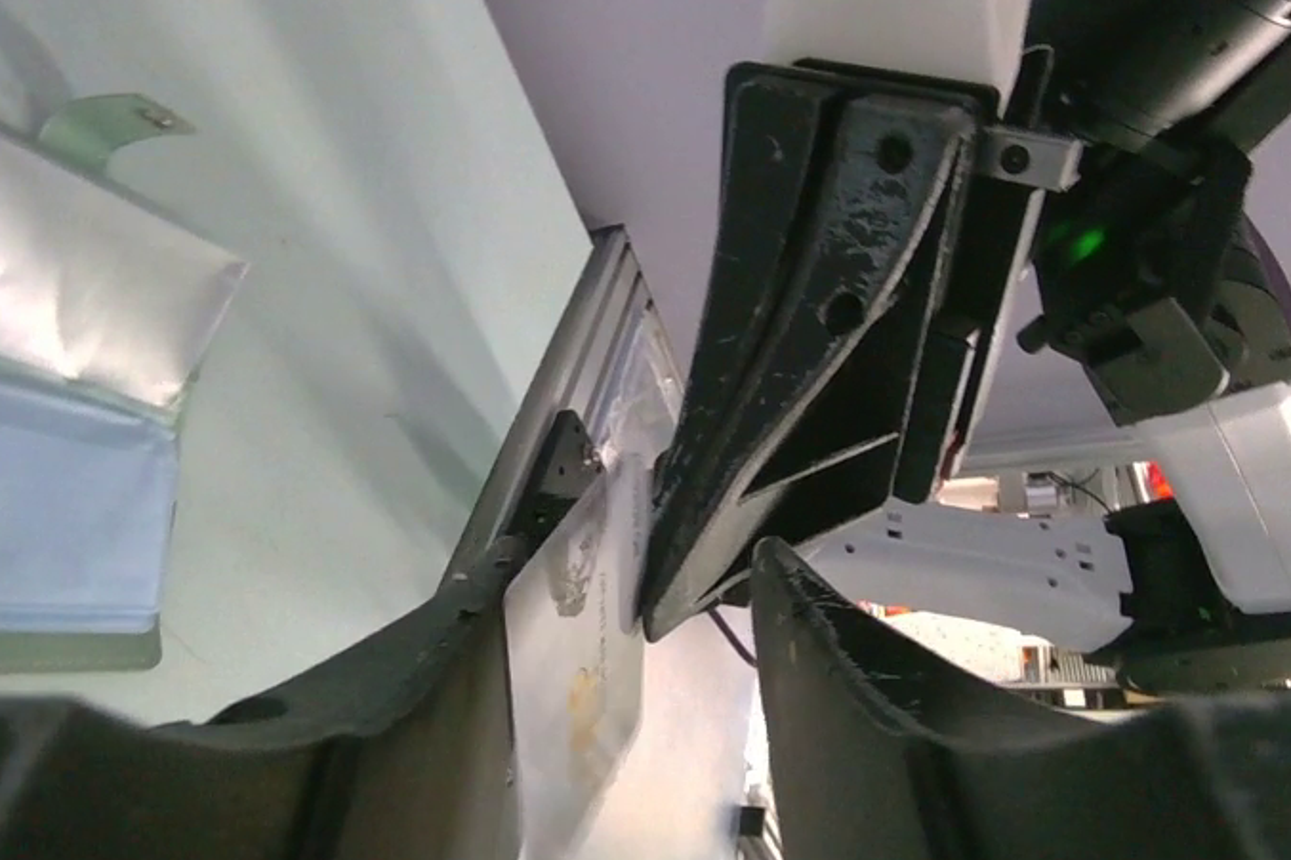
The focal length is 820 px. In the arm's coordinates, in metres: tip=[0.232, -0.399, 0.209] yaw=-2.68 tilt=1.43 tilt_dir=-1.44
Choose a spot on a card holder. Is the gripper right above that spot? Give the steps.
Card holder: pixel (6, 466)
Spot straight below the gripper: (589, 557)
Offset right in the image: about -0.001 m
Offset up in the image: about 0.044 m
Image right, in the arm's axes = (cos(yaw), sin(yaw)) = (cos(-2.68), sin(-2.68)) = (-0.895, -0.445)
Image up, in the arm's axes = (-sin(yaw), cos(yaw)) = (0.445, -0.895)
Move = offset right * image right + offset up * image up = -0.001 * (-0.895, -0.445) + 0.044 * (0.445, -0.895) = (0.020, -0.039) m
Goal = tip + move = (0.232, -0.399) + (0.020, -0.039) = (0.252, -0.438) m
Length of the move = sqrt(0.020^2 + (-0.039)^2) = 0.044 m
Lined up (within 0.02 m)? 0.044 >= 0.02, so no
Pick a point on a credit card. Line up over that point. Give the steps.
Credit card: pixel (578, 658)
Spot straight below the gripper: (589, 557)
Offset right in the image: about 0.005 m
Offset up in the image: about -0.017 m
Image right, in the arm's axes = (cos(yaw), sin(yaw)) = (cos(-2.68), sin(-2.68)) = (-0.895, -0.445)
Image up, in the arm's axes = (-sin(yaw), cos(yaw)) = (0.445, -0.895)
Move = offset right * image right + offset up * image up = 0.005 * (-0.895, -0.445) + (-0.017) * (0.445, -0.895) = (-0.012, 0.013) m
Goal = tip + move = (0.232, -0.399) + (-0.012, 0.013) = (0.220, -0.386) m
Length of the move = sqrt((-0.012)^2 + 0.013^2) = 0.018 m
Already lined up (within 0.02 m)? 0.018 < 0.02, so yes
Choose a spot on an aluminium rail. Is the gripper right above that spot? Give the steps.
Aluminium rail: pixel (569, 380)
Spot straight below the gripper: (589, 557)
Offset right in the image: about 0.322 m (measured parallel to the ground, though from here the point appears left of the landing spot)
Offset up in the image: about 0.204 m
Image right, in the arm's axes = (cos(yaw), sin(yaw)) = (cos(-2.68), sin(-2.68)) = (-0.895, -0.445)
Image up, in the arm's axes = (-sin(yaw), cos(yaw)) = (0.445, -0.895)
Move = offset right * image right + offset up * image up = 0.322 * (-0.895, -0.445) + 0.204 * (0.445, -0.895) = (-0.197, -0.326) m
Goal = tip + move = (0.232, -0.399) + (-0.197, -0.326) = (0.035, -0.725) m
Length of the move = sqrt((-0.197)^2 + (-0.326)^2) = 0.381 m
Lined up (within 0.02 m)? 0.381 >= 0.02, so no
